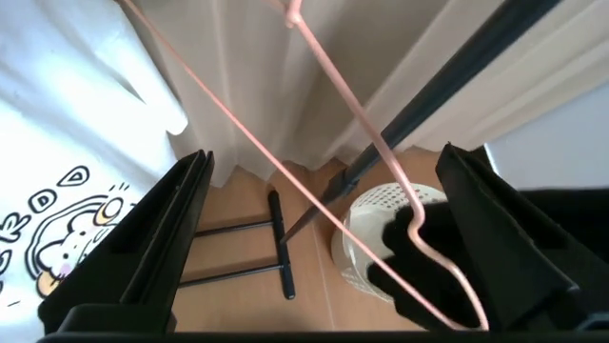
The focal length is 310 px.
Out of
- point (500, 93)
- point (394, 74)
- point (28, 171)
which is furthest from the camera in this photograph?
point (500, 93)

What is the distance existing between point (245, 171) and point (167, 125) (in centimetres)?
77.7

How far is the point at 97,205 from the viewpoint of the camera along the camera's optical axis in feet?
1.392

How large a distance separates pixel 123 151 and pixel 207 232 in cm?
77.6

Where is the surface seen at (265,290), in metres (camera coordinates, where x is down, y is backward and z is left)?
(0.423, -1.114, 0.131)

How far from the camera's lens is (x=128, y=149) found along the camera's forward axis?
43.1 cm

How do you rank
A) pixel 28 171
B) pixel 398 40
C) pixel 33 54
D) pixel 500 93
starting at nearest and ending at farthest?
pixel 33 54 < pixel 28 171 < pixel 398 40 < pixel 500 93

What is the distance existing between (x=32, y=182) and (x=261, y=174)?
915 millimetres

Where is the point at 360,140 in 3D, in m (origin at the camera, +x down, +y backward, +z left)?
(-0.109, -1.075, -0.199)

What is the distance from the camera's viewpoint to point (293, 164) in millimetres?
1296

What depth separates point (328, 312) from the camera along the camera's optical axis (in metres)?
1.120

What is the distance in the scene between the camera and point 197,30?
1.509 feet

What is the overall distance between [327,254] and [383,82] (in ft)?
2.432

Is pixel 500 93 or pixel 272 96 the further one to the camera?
pixel 500 93

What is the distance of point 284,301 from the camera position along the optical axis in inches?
43.69

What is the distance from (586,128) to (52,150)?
133.7 centimetres

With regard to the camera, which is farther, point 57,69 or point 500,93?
point 500,93

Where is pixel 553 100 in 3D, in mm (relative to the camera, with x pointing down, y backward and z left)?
(-234, -1009, -822)

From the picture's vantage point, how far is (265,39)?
0.491 m

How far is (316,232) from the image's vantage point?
4.013 feet

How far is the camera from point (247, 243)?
1163 mm

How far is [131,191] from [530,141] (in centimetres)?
133.0
